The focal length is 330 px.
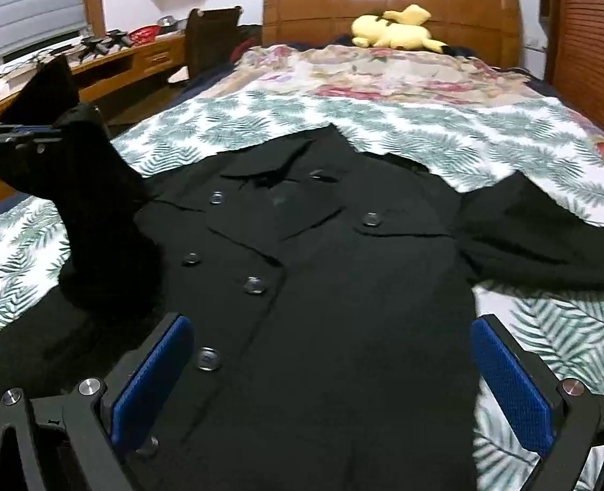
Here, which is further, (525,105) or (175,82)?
(175,82)

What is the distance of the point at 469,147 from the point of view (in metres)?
0.494

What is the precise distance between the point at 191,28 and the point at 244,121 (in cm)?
76.3

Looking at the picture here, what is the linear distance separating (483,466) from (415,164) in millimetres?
398

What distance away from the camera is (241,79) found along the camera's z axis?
3.369ft

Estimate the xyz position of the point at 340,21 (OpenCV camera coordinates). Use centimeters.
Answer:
(19.1, -123.9, 151.8)

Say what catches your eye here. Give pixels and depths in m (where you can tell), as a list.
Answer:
- black coat [335, 296]
- bed [538, 140]: 0.482 m
- wooden counter [121, 63]: 1.146 m
- floral cover [387, 72]
- leaf-print sheet [442, 126]: 0.577 m
- yellow plush toy [395, 28]

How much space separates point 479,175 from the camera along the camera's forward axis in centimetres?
42.6

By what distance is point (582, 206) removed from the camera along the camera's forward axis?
1.091 feet

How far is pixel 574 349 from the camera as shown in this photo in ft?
0.654

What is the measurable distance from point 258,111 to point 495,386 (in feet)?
2.373

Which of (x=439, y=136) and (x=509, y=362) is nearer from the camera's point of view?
(x=509, y=362)

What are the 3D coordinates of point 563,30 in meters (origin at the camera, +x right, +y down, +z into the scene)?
(0.981, -0.803, 0.741)

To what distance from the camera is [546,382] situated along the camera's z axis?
68 mm

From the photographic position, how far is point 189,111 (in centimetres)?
76.4

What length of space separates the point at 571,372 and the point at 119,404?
29.4 cm

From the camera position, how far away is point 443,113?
2.099 feet

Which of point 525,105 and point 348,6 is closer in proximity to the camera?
point 525,105
